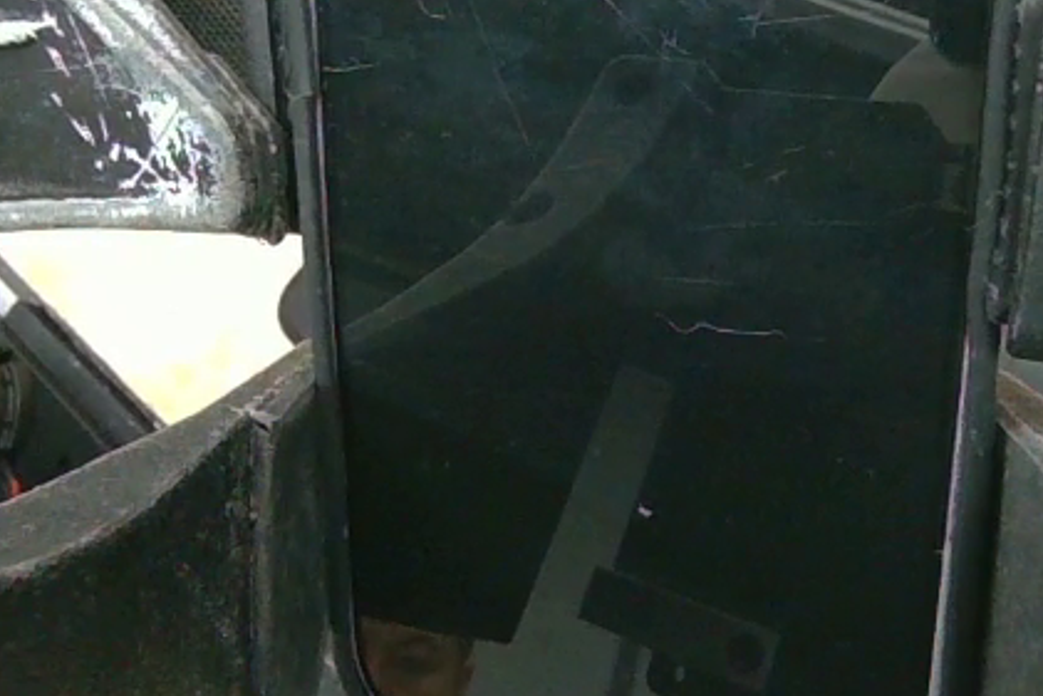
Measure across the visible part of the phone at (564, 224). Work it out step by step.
True size: about 6.7 cm
Endpoints: (303, 224), (982, 224)
Size in pixels = 982 - 303 = 679 px
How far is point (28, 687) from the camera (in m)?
0.066
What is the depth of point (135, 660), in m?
0.080
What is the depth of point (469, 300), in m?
0.108
